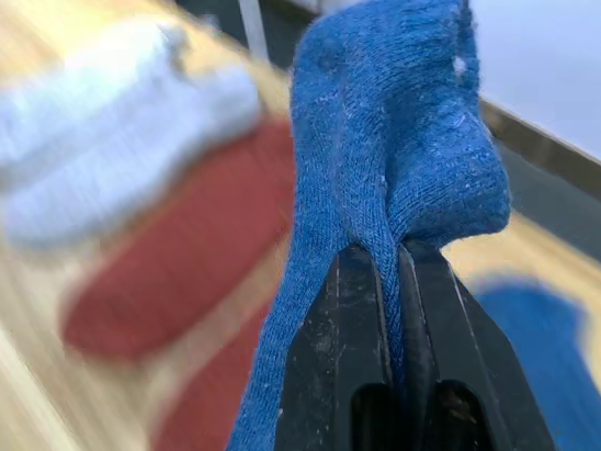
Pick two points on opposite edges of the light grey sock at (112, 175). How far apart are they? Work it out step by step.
Actual size ≈ 19.0 cm
Opposite edges: (19, 242), (249, 78)
Size in the image = sqrt((249 - 19)^2 + (242 - 78)^2) = 282 px
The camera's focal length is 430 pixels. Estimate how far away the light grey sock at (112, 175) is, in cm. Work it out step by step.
Depth = focal length * actual size / size in the image = 430 * 19.0 / 282 = 29.0 cm
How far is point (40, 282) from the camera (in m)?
0.252
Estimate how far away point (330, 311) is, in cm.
7.1
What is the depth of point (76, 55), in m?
0.377
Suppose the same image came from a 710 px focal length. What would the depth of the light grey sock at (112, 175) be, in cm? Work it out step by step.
Depth = focal length * actual size / size in the image = 710 * 19.0 / 282 = 47.8 cm
